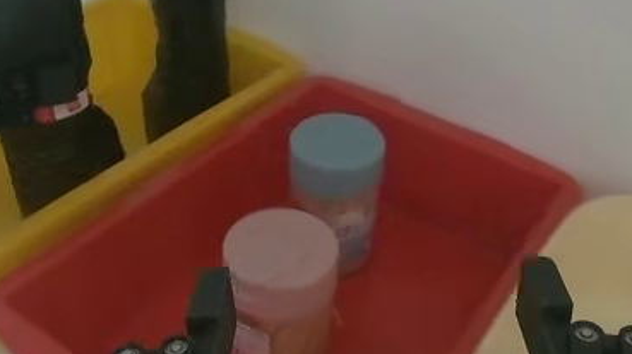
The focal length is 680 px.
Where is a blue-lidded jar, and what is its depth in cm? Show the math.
Pixel: (336, 149)
Edge pixels: (292, 193), (377, 193)
Apparent size = 377 - 292 = 85 px
True size ≈ 4.4 cm
Depth = focal length × true size / apparent size = 680 × 4.4 / 85 = 35.2 cm
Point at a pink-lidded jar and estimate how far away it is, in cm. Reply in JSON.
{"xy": [280, 250], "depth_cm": 28.4}
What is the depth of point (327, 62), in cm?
43.6
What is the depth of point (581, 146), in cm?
36.1
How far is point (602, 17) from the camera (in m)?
0.323
